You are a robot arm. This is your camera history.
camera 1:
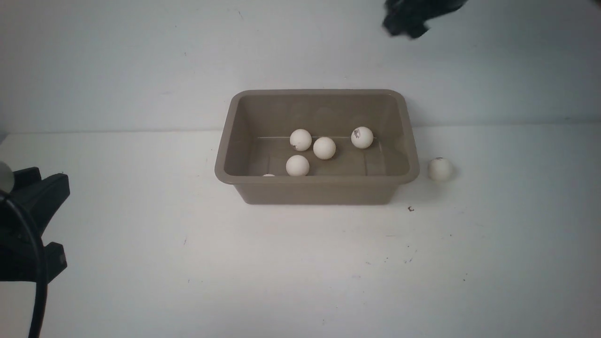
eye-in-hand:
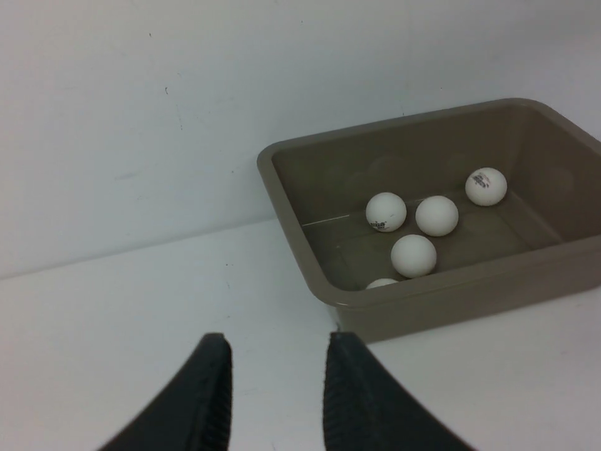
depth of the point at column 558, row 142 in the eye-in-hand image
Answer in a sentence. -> The distance between the lens and the point at column 558, row 142 in the eye-in-hand image is 22.1 in.
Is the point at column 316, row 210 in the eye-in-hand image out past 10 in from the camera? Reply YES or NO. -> YES
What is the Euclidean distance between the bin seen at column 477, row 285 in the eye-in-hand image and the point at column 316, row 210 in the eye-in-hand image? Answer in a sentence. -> The bin seen at column 477, row 285 in the eye-in-hand image and the point at column 316, row 210 in the eye-in-hand image sit about 7.9 in from each other.
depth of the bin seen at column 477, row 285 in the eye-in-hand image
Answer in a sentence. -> Looking through the camera, the bin seen at column 477, row 285 in the eye-in-hand image is about 17.0 in away.
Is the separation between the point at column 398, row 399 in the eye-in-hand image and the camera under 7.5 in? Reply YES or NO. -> YES
